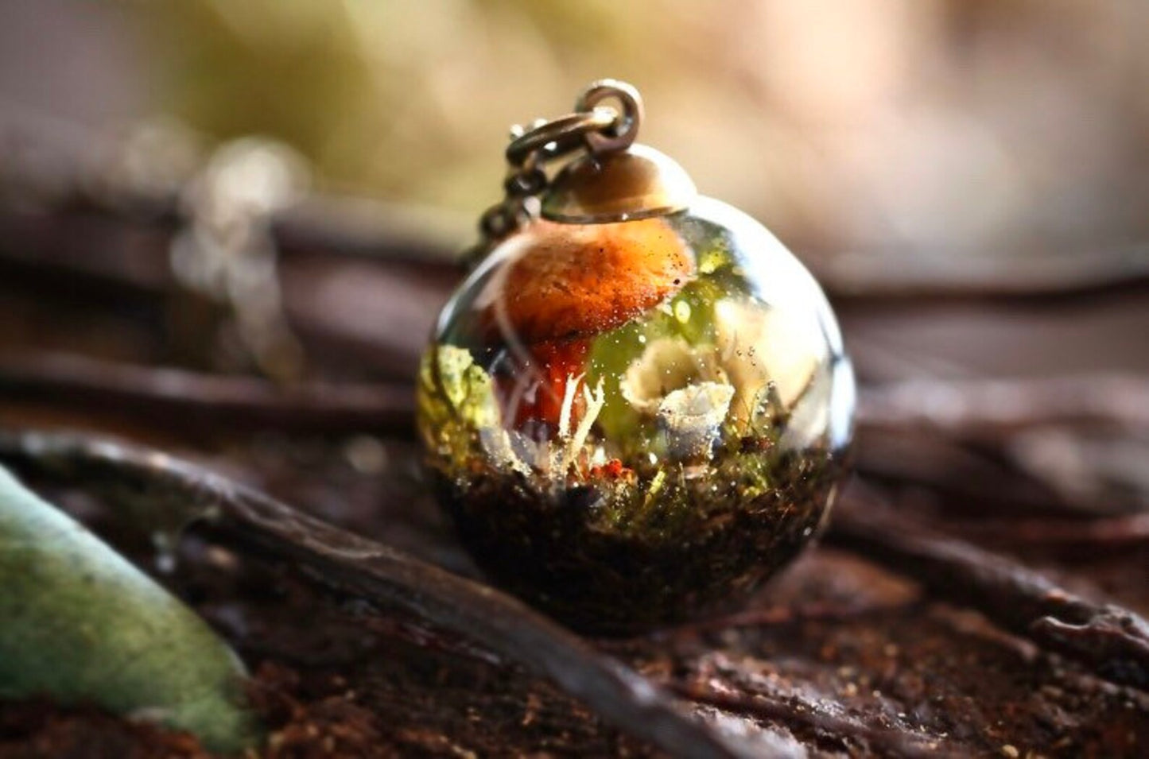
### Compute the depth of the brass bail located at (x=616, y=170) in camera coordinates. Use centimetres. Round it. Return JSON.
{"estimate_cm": 9}

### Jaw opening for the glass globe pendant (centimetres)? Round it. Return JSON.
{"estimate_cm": 2}

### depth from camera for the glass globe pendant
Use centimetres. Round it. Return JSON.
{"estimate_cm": 8}

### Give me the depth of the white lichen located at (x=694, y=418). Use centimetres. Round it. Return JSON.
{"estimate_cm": 8}

